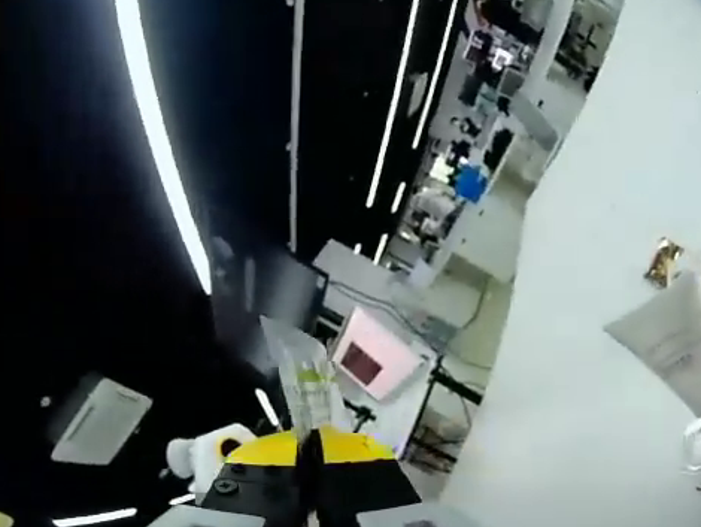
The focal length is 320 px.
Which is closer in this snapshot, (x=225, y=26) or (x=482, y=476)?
(x=482, y=476)

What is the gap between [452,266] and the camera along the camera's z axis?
394.1 cm

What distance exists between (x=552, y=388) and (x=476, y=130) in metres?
5.307

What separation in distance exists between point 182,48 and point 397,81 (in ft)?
11.737

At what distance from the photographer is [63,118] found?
1129mm

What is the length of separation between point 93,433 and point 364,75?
5080 millimetres

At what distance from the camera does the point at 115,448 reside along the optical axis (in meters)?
2.070

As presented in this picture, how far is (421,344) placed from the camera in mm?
750

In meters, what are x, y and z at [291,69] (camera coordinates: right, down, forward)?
(-0.489, -1.857, 2.565)

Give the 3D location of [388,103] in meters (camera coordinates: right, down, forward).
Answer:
(0.665, -2.540, 4.575)

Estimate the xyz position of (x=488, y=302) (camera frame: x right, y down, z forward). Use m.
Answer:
(1.632, 0.419, 3.460)

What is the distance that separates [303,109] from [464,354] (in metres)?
3.206

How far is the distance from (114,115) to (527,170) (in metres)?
3.113

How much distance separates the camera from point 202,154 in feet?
7.539

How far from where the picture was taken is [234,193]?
2865 mm

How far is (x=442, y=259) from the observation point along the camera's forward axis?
3625 millimetres

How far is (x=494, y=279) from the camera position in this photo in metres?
3.644

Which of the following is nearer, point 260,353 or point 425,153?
point 260,353

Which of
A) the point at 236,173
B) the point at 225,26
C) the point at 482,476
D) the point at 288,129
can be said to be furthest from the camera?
the point at 288,129

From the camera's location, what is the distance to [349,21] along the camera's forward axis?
292.2 cm

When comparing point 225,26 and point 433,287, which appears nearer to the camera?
point 225,26

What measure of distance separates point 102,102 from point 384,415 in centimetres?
224.6

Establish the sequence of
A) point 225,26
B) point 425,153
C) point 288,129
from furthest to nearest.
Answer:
1. point 425,153
2. point 288,129
3. point 225,26
